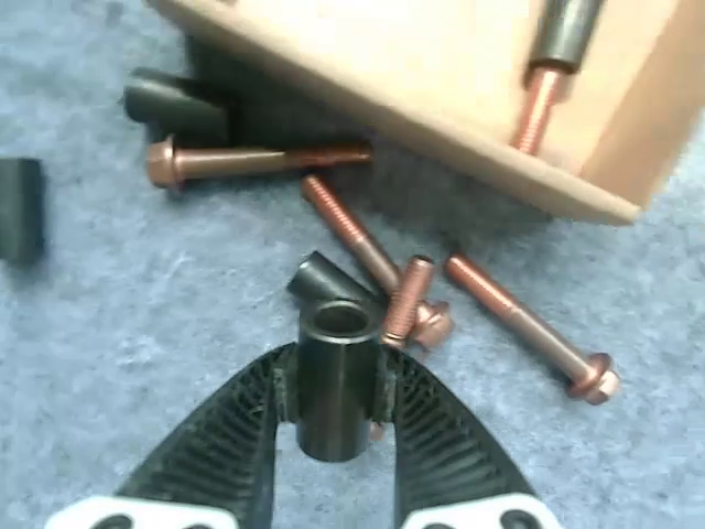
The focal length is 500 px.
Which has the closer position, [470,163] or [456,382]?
[470,163]

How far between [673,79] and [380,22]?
93 mm

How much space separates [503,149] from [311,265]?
0.244 ft

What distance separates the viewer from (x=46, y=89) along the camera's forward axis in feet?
0.579

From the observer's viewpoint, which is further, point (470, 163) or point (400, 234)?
point (400, 234)

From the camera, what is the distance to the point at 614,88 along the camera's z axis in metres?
0.173

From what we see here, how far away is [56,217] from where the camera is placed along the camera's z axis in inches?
7.19

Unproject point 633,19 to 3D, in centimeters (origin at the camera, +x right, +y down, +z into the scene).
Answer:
(9.2, -8.4, 17.0)

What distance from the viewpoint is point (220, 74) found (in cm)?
17.5

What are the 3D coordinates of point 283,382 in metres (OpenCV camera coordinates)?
(-0.019, 0.027, 0.114)

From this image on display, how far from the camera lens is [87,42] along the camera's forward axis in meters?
0.174

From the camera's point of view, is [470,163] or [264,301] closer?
[470,163]

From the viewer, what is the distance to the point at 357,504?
195 millimetres

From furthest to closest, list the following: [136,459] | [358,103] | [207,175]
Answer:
[136,459]
[207,175]
[358,103]

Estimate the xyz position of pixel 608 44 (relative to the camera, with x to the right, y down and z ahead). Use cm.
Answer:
(8.4, -7.6, 17.1)

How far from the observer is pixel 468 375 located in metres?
0.188

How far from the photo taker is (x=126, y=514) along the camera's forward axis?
70mm

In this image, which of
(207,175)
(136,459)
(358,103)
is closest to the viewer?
(358,103)

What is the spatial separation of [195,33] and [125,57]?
33mm

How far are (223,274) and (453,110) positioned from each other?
102 mm

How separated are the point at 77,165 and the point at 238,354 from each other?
0.090 meters

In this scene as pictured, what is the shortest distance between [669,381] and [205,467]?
17.6cm

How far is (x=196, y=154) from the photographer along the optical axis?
0.168 m
